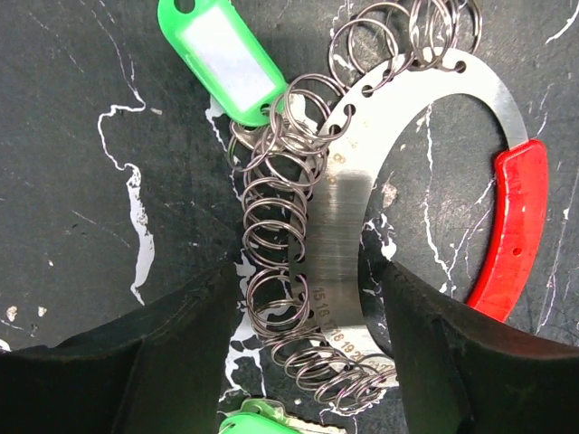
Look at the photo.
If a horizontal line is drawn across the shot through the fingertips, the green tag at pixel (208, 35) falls above it.
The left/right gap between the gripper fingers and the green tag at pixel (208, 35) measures 30 millimetres to the left.
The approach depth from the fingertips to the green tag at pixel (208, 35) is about 37 millimetres.
